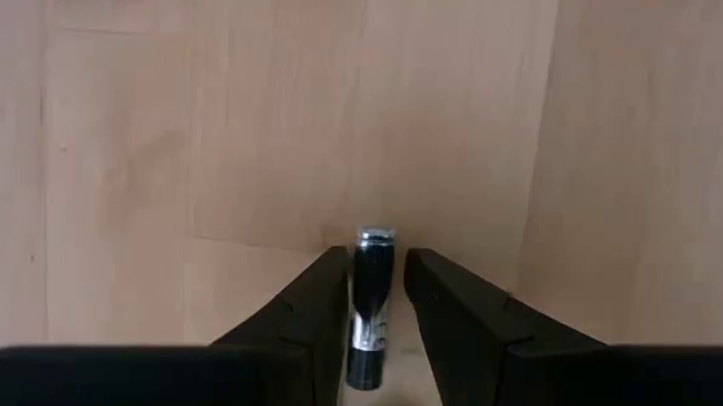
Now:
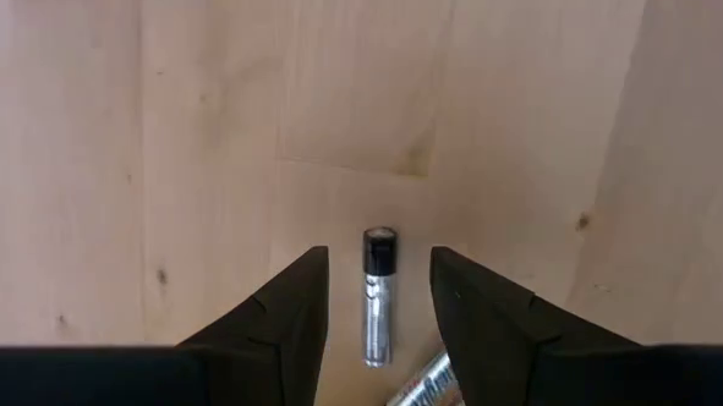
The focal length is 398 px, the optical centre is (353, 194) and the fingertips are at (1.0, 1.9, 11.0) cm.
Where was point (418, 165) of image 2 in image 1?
[330, 243]
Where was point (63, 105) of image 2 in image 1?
out of view
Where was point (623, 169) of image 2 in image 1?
[546, 241]
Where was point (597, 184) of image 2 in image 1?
[519, 258]
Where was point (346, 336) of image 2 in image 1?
out of view
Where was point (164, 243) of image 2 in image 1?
[69, 325]
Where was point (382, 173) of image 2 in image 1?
[293, 250]
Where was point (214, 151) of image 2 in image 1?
[121, 228]
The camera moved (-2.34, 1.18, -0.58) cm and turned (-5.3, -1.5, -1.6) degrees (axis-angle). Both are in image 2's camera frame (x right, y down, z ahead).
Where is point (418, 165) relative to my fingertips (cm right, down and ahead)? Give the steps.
Match in image 1: (330, 243)
Lens distortion: small
Without the rotation = (330, 243) rotated by (5.3, 1.5, 1.6) degrees = (340, 205)
Parallax in x = 340 − 418 = -78 px
Pixels from centre = 340 − 353 = -13 px
Depth = (focal length × move right − pixels from centre × move ahead) ÷ parallax = (398 × (-2.34) − (-13) × (-0.58)) ÷ (-78) = (-931.32 − 7.54) ÷ (-78) = -938.86 ÷ (-78) = 12.0 cm
Right of the camera = (x − centre x) × depth ÷ focal length = (418 − 353) × 12.0 ÷ 398 = 2.0 cm
Down from the camera = (y − centre y) × depth ÷ focal length = (165 − 194) × 12.0 ÷ 398 = -0.9 cm
Offset = (right, down, depth) − fingertips = (2.0, -0.9, 12.0) − (1.0, 1.9, 11.0) = (1.0, -2.8, 1.0) cm
Would the fingertips close on that exact spot? no
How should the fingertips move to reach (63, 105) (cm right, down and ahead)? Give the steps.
Match in image 1: out of view, so can't triangulate
Depth by eye ≈ 13.8 cm
Right of the camera = (x − centre x) × depth ÷ focal length = (63 − 353) × 13.8 ÷ 398 = -10.1 cm
Down from the camera = (y − centre y) × depth ÷ focal length = (105 − 194) × 13.8 ÷ 398 = -3.1 cm
Offset = (right, down, depth) − fingertips = (-10.1, -3.1, 13.8) − (1.0, 1.9, 11.0) = (-11.1, -5.0, 2.8) cm
Would the fingertips close on that exact spot? no
